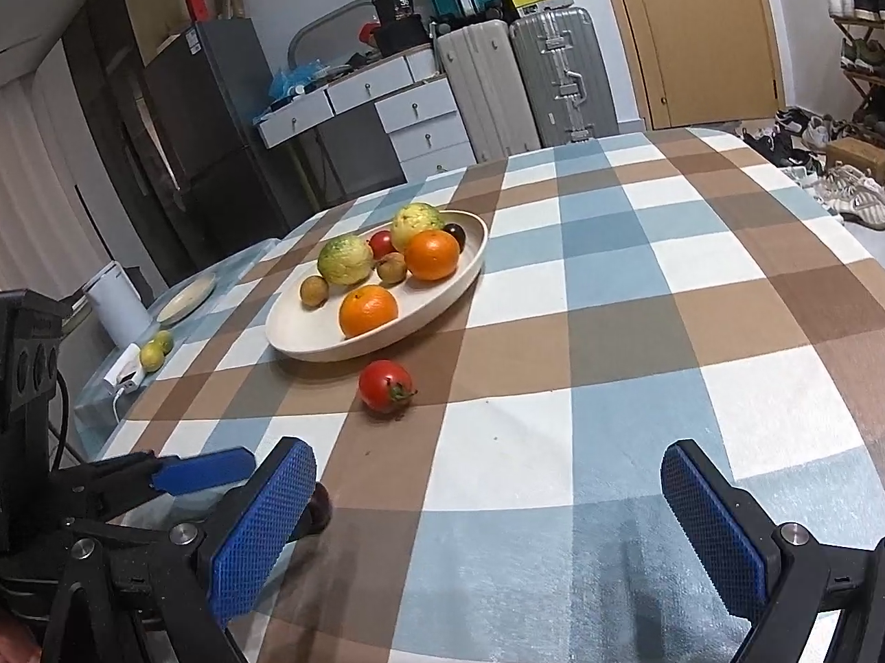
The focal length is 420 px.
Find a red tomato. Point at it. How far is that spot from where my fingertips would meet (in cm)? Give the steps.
Where the fingertips would meet: pixel (491, 444), depth ~ 12.9 cm
Red tomato: pixel (386, 387), depth ~ 21.6 cm
Forward = object depth - fingertip depth = 21.6 - 12.9 = 8.7 cm
Right of the fingertips ~ -5.5 cm
Down from the fingertips ~ -0.5 cm
Straight-line distance = sqrt(forward**2 + right**2 + down**2) = sqrt(8.7**2 + (-5.5)**2 + (-0.5)**2) = 10.3 cm
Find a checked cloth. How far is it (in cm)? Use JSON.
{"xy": [504, 579], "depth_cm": 13.6}
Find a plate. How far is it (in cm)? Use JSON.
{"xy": [200, 288], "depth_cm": 86.5}
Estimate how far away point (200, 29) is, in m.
1.317
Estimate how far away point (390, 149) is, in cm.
222.4
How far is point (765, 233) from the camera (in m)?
0.255
